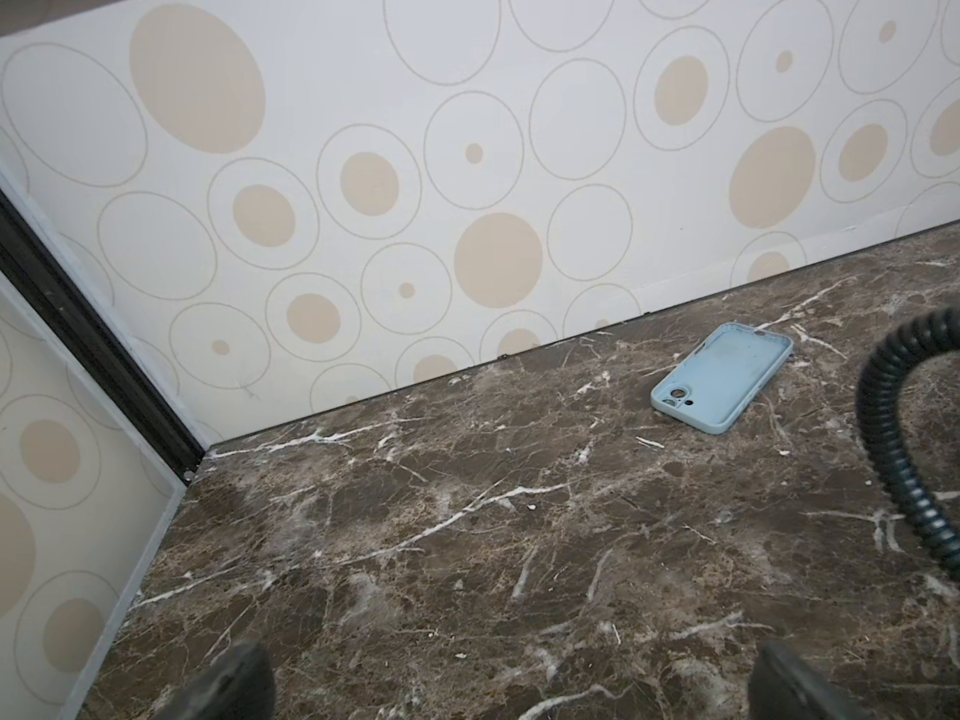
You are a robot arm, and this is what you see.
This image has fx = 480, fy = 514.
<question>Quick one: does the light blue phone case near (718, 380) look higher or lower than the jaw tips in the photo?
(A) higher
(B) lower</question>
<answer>A</answer>
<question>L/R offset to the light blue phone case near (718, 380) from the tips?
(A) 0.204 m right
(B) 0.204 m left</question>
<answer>A</answer>
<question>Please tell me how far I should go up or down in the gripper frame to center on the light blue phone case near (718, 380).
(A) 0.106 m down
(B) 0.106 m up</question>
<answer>A</answer>
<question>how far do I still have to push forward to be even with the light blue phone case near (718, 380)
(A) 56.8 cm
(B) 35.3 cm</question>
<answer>B</answer>
